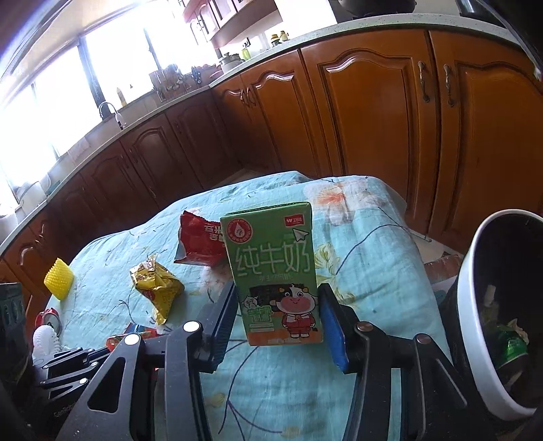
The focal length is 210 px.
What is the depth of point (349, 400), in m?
0.093
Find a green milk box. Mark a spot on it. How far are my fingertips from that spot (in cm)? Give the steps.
Where the fingertips would meet: pixel (277, 290), depth ≈ 12.9 cm
Green milk box: pixel (268, 242), depth ≈ 10.4 cm
Ahead = object depth - fingertip depth = 10.4 - 12.9 = -2.5 cm
Right of the fingertips ≈ -0.5 cm
Down from the fingertips ≈ -3.1 cm
Straight-line distance = √(ahead² + right² + down²) = √((-2.5)² + (-0.5)² + (-3.1)²) = 4.0 cm
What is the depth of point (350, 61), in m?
0.445
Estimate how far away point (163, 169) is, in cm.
123.8
